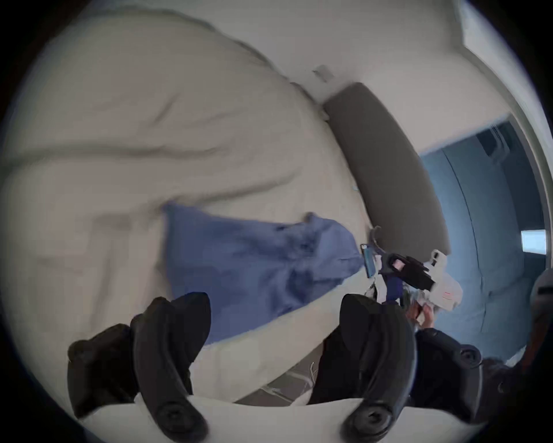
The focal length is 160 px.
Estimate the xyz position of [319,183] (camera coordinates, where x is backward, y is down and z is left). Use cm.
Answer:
(-51.1, -12.5, -13.9)

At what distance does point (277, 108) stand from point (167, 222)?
56.2 cm

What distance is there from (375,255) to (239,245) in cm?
87.9

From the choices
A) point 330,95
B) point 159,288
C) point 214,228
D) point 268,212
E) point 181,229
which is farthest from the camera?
point 330,95

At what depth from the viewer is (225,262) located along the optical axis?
192 millimetres

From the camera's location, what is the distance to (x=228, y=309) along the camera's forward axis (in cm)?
17.3

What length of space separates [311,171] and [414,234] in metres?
0.805

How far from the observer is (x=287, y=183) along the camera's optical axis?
366mm

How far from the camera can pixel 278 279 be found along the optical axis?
236 millimetres

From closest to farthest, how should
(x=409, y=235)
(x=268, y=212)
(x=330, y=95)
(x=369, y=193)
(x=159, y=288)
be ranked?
(x=159, y=288), (x=268, y=212), (x=409, y=235), (x=369, y=193), (x=330, y=95)

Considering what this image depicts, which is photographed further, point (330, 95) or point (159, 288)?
point (330, 95)

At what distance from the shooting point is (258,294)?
0.684 ft

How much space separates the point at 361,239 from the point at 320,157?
0.424 meters

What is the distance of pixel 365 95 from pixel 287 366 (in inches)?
64.94

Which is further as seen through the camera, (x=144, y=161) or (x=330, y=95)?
(x=330, y=95)

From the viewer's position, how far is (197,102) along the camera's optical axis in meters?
0.238

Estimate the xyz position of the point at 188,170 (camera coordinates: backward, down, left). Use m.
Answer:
(-0.193, -0.070, 0.119)

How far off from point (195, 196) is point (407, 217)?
1087mm

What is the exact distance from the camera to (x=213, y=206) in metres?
0.208

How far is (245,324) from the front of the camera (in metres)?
0.184

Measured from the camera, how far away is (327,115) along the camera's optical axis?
1182mm

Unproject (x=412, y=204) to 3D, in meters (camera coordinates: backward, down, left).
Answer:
(-0.777, -0.106, -0.829)

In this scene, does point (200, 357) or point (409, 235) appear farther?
point (409, 235)
